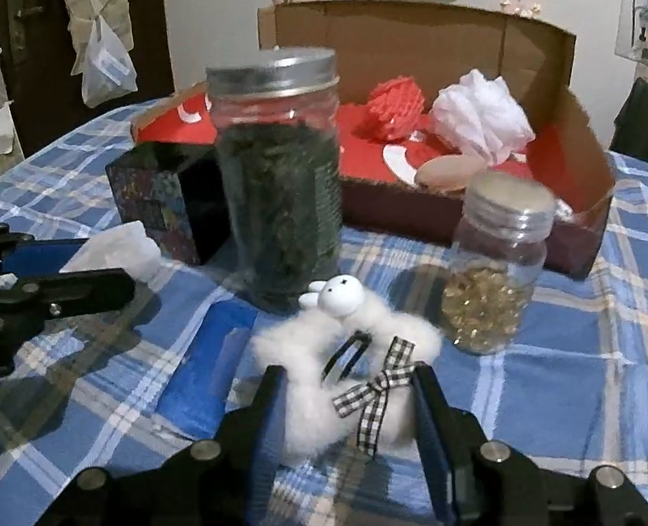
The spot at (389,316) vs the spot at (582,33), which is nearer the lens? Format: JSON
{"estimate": "spot at (389,316)"}
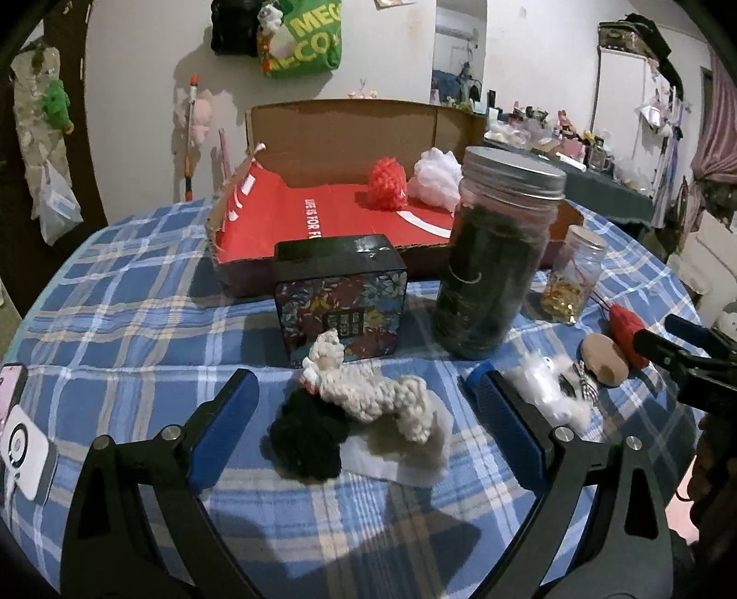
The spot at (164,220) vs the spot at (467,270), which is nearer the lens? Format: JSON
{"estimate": "spot at (467,270)"}
